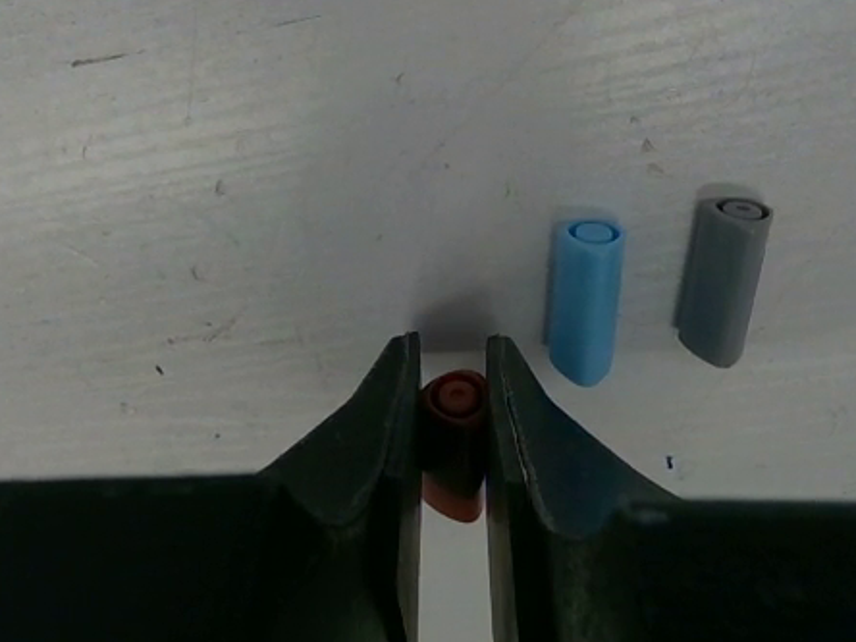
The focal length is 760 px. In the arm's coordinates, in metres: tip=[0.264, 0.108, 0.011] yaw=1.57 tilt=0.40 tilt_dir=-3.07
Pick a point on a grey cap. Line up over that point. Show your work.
Grey cap: at (725, 276)
Going straight down, the gripper lands at: (453, 324)
Error right in the picture ≈ 0.049 m
Error up in the picture ≈ 0.014 m
Picture right, in the arm's axes = (cos(yaw), sin(yaw)) = (cos(1.57), sin(1.57)) = (0.001, 1.000)
Picture up, in the arm's axes = (-sin(yaw), cos(yaw)) = (-1.000, 0.001)
Move = error right · picture right + error up · picture up = 0.049 · (0.001, 1.000) + 0.014 · (-1.000, 0.001) = (-0.014, 0.049) m
New position = tip + move = (0.264, 0.108) + (-0.014, 0.049) = (0.250, 0.157) m
Distance to move = √((-0.014)² + 0.049²) = 0.051 m
Lined up before the move (within 0.02 m)? 0.051 ≥ 0.02, so no
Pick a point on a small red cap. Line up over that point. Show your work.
Small red cap: at (454, 415)
Going straight down, the gripper lands at: (453, 324)
Error right in the picture ≈ 0.001 m
Error up in the picture ≈ -0.002 m
Picture right, in the arm's axes = (cos(yaw), sin(yaw)) = (cos(1.57), sin(1.57)) = (0.001, 1.000)
Picture up, in the arm's axes = (-sin(yaw), cos(yaw)) = (-1.000, 0.001)
Move = error right · picture right + error up · picture up = 0.001 · (0.001, 1.000) + (-0.002) · (-1.000, 0.001) = (0.002, 0.001) m
New position = tip + move = (0.264, 0.108) + (0.002, 0.001) = (0.266, 0.109) m
Distance to move = √(0.002² + 0.001²) = 0.002 m
Lined up before the move (within 0.02 m)? 0.002 < 0.02, so yes
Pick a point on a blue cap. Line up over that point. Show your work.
Blue cap: at (583, 297)
Going straight down, the gripper lands at: (453, 324)
Error right in the picture ≈ 0.024 m
Error up in the picture ≈ 0.010 m
Picture right, in the arm's axes = (cos(yaw), sin(yaw)) = (cos(1.57), sin(1.57)) = (0.001, 1.000)
Picture up, in the arm's axes = (-sin(yaw), cos(yaw)) = (-1.000, 0.001)
Move = error right · picture right + error up · picture up = 0.024 · (0.001, 1.000) + 0.010 · (-1.000, 0.001) = (-0.010, 0.024) m
New position = tip + move = (0.264, 0.108) + (-0.010, 0.024) = (0.254, 0.132) m
Distance to move = √((-0.010)² + 0.024²) = 0.026 m
Lined up before the move (within 0.02 m)? 0.026 ≥ 0.02, so no
